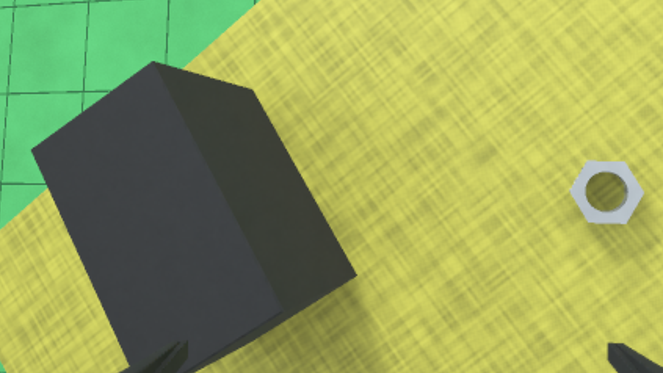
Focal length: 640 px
Sideways adjustment for the nut? 9.4 centimeters to the right
Check whether the end effector's approach axis comes within 4 centimeters of the point at (557, 257). No
From the fingertips, how would one move along the gripper's axes to arrive at the box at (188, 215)? 7.6 centimeters to the left, then 2.2 centimeters up, then 6.9 centimeters forward
Is the point at (381, 333) at a distance of less than 9 centimeters from the tips of the gripper fingers? No
After a 20 centimeters push forward along its pointing axis, is the end effector still shy of the nut? No
Is the point at (557, 257) beyond where the jaws end up after a 6 centimeters advance along their pointing direction? Yes
